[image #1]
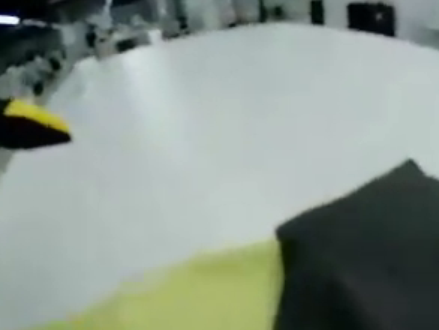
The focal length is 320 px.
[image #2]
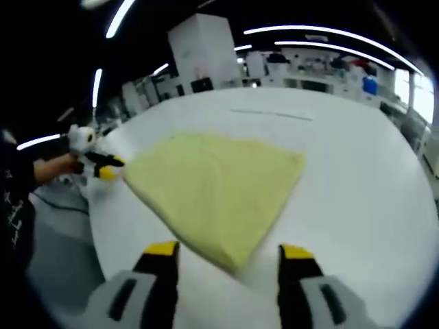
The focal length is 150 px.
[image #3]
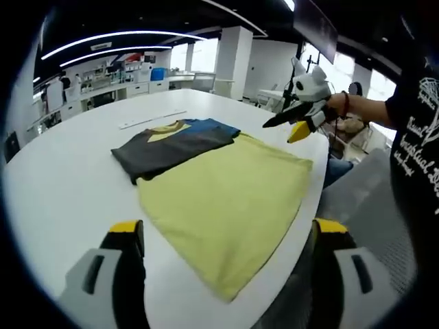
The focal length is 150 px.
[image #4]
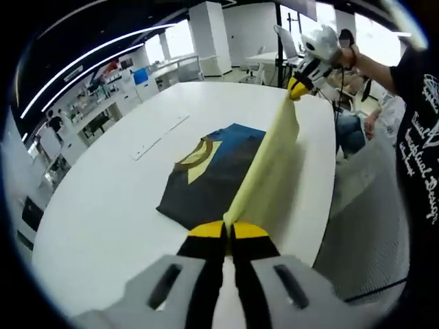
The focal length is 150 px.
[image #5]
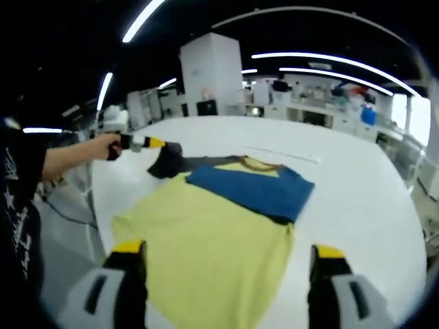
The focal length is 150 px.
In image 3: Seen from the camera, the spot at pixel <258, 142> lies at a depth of 41.2 centimeters.
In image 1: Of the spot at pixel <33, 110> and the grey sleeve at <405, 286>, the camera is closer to the grey sleeve at <405, 286>.
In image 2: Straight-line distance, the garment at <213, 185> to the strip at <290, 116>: 33.5 centimeters.
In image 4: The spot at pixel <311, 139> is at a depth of 39.9 centimeters.
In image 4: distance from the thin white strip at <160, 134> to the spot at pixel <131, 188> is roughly 26.0 centimeters
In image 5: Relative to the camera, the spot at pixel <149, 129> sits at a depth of 132.5 centimeters.
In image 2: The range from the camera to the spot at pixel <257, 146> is 26.7 centimeters.
